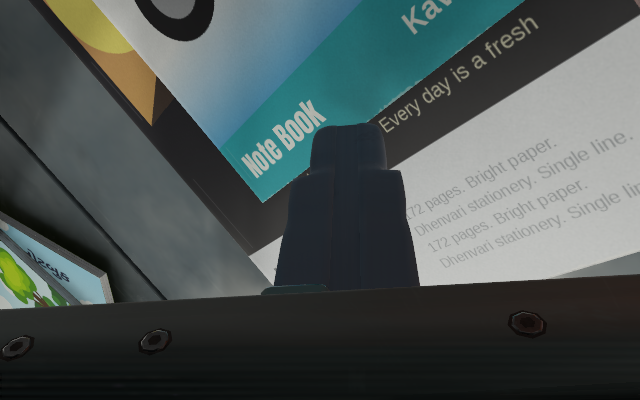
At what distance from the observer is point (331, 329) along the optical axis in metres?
0.072

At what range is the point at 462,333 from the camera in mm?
69

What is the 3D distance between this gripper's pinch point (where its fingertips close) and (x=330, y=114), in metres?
0.031

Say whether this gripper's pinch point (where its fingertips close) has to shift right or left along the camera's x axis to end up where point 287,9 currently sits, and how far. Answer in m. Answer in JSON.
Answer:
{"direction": "left", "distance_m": 0.020}

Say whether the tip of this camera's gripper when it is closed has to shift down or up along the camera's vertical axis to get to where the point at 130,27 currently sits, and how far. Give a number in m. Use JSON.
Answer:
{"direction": "up", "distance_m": 0.057}

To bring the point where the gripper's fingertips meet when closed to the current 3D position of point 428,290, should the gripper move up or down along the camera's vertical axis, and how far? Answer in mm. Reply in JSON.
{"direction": "down", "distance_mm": 27}

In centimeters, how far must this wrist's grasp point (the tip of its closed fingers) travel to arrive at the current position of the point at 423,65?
3.5

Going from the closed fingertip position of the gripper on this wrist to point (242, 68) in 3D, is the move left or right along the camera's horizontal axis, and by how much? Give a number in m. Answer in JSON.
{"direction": "left", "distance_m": 0.038}

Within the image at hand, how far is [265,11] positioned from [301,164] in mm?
58

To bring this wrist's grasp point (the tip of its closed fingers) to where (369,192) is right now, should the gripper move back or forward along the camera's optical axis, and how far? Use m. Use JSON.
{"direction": "back", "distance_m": 0.040}

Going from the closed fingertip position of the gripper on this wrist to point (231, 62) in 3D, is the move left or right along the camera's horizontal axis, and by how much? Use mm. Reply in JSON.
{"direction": "left", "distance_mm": 43}

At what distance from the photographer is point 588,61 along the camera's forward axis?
142 mm

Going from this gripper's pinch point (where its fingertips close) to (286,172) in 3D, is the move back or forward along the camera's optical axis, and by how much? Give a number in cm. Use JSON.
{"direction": "forward", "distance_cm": 5.2}

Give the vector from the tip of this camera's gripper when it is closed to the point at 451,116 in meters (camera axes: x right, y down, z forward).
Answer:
(0.033, -0.013, 0.008)

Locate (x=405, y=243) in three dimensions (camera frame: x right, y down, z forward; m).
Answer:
(0.017, 0.009, 0.106)

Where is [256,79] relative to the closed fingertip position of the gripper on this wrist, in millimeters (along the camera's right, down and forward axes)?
(-33, -31, 35)

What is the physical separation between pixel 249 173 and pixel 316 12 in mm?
80

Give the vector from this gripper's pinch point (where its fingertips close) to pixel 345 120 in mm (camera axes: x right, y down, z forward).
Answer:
(0, -14, 24)

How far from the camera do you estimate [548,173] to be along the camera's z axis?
16.4cm

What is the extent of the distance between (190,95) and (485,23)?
0.126 m
